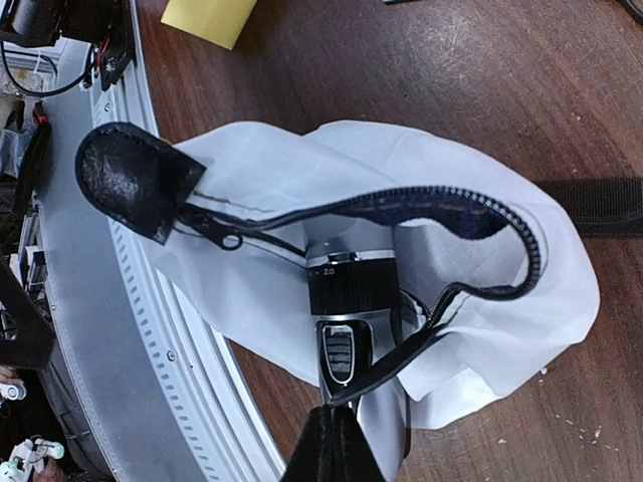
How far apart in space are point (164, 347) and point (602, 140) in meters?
0.340

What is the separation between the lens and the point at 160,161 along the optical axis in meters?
0.085

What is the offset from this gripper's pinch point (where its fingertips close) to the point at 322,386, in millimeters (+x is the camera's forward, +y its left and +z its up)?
(42, 4, -7)

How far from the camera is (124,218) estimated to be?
91mm

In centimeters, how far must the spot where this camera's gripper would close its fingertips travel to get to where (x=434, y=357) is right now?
4.8

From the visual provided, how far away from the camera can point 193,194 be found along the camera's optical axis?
0.305 feet

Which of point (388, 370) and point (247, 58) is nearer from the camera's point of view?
point (388, 370)

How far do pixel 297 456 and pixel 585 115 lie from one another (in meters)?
0.159

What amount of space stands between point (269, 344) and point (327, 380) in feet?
0.098

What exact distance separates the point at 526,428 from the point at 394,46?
20.0 cm

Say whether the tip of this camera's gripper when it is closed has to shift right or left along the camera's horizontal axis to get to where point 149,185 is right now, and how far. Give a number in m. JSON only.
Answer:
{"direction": "left", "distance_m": 0.052}

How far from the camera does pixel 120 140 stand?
0.264 ft

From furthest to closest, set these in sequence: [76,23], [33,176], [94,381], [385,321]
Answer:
1. [33,176]
2. [94,381]
3. [76,23]
4. [385,321]

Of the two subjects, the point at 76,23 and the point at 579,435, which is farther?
the point at 76,23

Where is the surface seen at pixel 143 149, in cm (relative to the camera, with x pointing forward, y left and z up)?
(8.3, 5.1, 2.5)

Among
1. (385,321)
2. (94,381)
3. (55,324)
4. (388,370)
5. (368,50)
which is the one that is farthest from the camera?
(55,324)

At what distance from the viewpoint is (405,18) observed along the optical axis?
145mm

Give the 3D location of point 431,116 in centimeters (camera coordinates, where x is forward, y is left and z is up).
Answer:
(14.5, -4.8, 5.6)

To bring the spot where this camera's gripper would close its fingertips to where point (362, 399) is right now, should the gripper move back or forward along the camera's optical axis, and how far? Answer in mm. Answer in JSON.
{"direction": "forward", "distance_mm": 29}

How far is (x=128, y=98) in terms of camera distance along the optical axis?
0.290 meters

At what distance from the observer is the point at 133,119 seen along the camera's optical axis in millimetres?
283

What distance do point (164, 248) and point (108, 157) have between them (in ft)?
0.118

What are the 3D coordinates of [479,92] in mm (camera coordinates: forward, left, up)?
(132, -68, 65)

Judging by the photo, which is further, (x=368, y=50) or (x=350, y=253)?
(x=368, y=50)

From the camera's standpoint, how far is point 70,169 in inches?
15.53

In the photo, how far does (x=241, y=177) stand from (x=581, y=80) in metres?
0.143

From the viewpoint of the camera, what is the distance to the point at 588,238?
0.113 m
